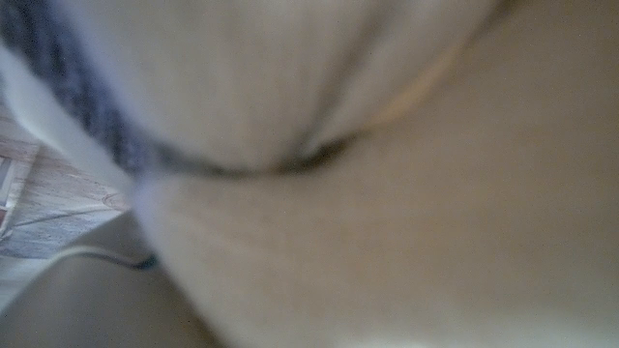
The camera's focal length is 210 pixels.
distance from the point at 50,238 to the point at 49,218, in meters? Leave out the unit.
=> 0.022
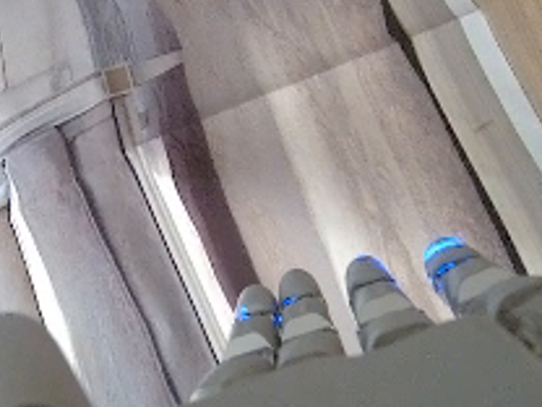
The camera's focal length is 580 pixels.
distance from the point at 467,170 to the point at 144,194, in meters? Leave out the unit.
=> 0.242
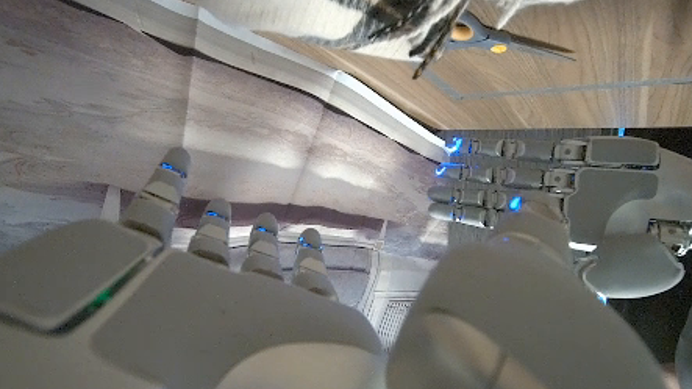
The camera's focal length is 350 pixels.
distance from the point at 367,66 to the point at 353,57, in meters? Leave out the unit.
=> 0.036
